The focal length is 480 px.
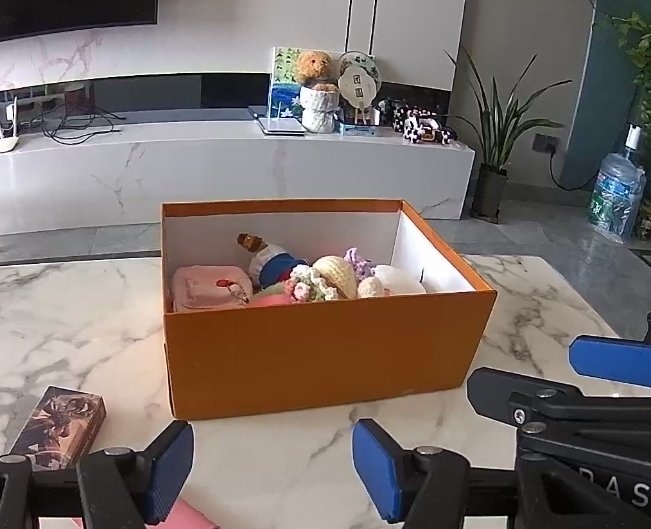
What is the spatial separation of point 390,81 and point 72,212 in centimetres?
130.5

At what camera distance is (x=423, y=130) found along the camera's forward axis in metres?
1.774

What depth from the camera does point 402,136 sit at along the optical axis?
71.80 inches

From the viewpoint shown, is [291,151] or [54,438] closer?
[54,438]

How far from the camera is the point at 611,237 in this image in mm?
2116

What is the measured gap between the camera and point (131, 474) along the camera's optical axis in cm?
9.2

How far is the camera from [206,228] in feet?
1.735

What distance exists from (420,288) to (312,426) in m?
0.194

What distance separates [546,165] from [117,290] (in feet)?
7.523

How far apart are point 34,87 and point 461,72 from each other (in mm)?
1708

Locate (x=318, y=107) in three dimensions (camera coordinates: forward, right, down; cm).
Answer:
(165.2, -1.8, -56.2)

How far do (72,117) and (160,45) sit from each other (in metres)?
0.425

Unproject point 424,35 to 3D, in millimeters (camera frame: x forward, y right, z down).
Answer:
(1761, 416, -930)

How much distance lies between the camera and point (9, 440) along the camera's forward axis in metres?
0.333

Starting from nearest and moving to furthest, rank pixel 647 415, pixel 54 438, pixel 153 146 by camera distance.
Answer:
pixel 647 415
pixel 54 438
pixel 153 146

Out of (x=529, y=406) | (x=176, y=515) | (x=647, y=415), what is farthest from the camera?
(x=176, y=515)

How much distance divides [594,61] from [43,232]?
258.3 centimetres

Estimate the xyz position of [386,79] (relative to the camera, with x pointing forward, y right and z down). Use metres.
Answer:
(1.827, 0.254, -0.748)

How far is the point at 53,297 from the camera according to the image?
0.520 metres

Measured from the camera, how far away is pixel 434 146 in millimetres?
1748

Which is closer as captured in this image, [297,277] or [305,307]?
[305,307]

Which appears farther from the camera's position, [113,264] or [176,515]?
[113,264]

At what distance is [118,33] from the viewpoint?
1.450m
